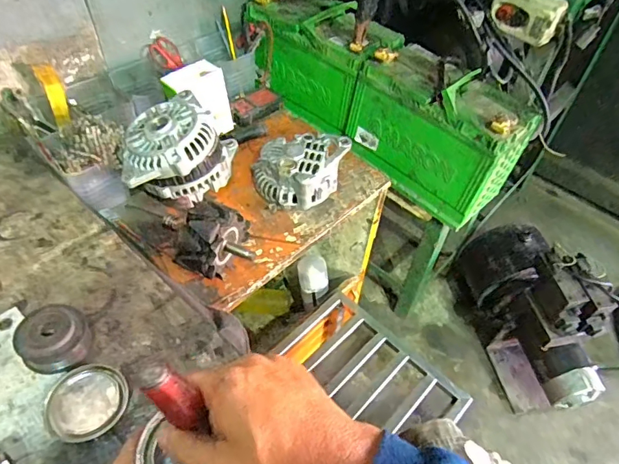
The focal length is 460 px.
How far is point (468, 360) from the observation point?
111.7 cm

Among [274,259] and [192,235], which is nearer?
[192,235]

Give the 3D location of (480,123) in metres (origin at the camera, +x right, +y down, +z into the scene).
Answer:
(0.284, -0.179, 0.750)

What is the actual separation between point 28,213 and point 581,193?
154.1 cm

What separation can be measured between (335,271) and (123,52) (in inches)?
25.25

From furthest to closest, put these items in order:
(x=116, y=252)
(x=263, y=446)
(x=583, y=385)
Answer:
(x=583, y=385) → (x=116, y=252) → (x=263, y=446)

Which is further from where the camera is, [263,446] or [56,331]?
[56,331]

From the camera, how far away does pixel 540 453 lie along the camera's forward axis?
3.252ft

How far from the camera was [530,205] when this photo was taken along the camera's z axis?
5.075 feet

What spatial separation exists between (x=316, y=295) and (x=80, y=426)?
2.120ft

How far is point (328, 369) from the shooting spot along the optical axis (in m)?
1.108

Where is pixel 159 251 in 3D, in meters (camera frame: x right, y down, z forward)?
(-0.224, 0.030, 0.694)

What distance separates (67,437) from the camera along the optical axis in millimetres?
451

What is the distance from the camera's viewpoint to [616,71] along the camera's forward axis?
1242 millimetres

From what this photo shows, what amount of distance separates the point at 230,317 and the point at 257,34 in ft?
1.929

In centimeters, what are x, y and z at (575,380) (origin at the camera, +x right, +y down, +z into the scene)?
(54.7, 30.5, 91.8)

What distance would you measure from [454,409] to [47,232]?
72.7 centimetres

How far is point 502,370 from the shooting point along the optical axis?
1106mm

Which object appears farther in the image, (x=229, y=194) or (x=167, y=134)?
(x=229, y=194)

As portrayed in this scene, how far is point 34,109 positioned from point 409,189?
0.664m

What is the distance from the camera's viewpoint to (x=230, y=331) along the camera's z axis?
1.821 ft

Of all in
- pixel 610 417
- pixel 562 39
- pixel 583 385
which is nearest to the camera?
pixel 562 39

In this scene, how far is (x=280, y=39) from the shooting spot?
0.931 metres
